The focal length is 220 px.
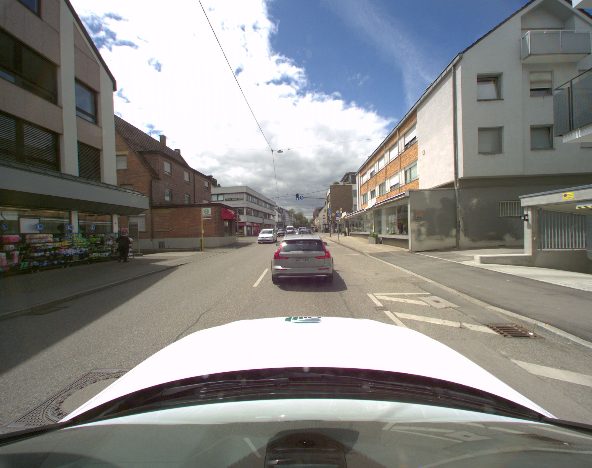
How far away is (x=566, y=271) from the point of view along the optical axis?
24.4 ft

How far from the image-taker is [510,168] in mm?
11559

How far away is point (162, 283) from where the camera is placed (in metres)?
7.31

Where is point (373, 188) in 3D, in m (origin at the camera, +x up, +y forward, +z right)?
(5.45, 27.77, 9.14)

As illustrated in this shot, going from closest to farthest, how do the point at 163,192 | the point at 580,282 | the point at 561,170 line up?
the point at 580,282, the point at 561,170, the point at 163,192

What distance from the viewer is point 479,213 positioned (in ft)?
39.8

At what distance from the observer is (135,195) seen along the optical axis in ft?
42.8

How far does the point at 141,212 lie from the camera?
1351cm

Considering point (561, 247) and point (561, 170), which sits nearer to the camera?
point (561, 247)

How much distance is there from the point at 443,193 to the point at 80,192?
58.1 ft

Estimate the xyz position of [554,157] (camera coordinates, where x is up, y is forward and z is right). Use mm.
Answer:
(3865, 11566, 13305)

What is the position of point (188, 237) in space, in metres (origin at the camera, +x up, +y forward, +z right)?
(-0.44, 21.70, -10.95)

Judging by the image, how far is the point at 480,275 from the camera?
256 inches

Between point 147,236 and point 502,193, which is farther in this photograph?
point 147,236

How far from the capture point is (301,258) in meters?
6.00

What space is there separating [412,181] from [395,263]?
1047 cm

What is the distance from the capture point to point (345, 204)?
50099 millimetres

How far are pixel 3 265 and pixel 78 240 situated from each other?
2.65m

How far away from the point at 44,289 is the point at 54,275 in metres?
2.39

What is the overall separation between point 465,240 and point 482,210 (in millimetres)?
1810

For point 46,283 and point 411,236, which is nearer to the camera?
point 46,283

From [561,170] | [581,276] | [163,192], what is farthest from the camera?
[163,192]

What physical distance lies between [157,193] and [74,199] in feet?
46.6
